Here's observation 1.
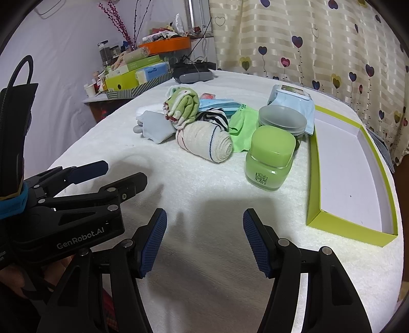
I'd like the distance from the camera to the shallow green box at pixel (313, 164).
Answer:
Roughly 179 mm.
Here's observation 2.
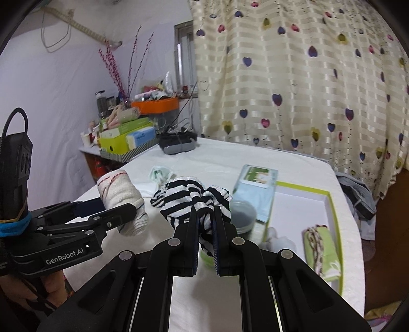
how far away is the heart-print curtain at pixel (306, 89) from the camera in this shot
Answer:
Close to 558 mm.
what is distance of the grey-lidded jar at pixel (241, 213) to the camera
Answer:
Looks like 253 mm.
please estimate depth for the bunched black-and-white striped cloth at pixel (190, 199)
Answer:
I'd estimate 122 mm.
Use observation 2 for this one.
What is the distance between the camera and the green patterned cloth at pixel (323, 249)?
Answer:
It's roughly 173 mm from the lens.
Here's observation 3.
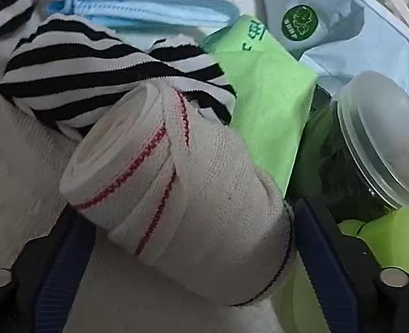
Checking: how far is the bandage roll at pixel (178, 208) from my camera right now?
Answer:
Estimated at 92 mm.
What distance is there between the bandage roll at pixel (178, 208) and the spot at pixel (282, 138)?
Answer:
89 mm
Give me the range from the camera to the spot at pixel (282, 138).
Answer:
It's roughly 168 mm from the lens.
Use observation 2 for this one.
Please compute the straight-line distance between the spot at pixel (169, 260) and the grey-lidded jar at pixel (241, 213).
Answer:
My estimate is 205 mm.
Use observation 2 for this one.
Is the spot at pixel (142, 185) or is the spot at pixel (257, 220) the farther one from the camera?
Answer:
Farther: the spot at pixel (142, 185)
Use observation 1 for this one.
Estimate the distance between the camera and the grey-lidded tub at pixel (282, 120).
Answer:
Maybe 176 mm.
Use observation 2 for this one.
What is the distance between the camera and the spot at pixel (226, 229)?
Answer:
Looks like 93 mm.
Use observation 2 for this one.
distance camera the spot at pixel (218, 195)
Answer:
The depth is 136 mm.
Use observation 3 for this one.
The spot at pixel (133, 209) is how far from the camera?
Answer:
Estimated at 90 mm.
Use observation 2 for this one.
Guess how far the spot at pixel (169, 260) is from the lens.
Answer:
Depth: 66 mm.
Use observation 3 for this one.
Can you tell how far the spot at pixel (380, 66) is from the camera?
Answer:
It's about 190 mm away.
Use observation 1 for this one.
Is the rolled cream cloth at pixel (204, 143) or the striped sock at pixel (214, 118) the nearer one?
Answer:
The rolled cream cloth is closer.
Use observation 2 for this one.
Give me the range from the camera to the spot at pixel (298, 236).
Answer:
Approximately 249 mm.
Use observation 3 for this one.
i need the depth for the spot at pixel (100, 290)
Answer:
Close to 120 mm.
